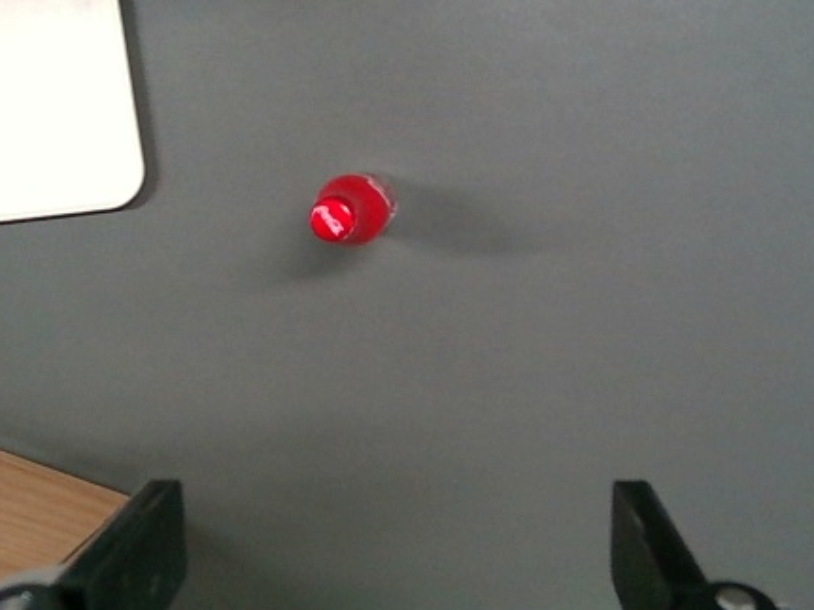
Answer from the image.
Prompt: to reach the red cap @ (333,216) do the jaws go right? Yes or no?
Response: No

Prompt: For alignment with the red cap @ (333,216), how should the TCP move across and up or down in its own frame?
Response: Left: 0.056 m, up: 0.032 m

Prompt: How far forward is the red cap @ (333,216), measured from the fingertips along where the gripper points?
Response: 0.311 m

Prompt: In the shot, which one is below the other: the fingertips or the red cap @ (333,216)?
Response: The fingertips

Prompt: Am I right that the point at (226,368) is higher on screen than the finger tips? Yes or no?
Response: Yes

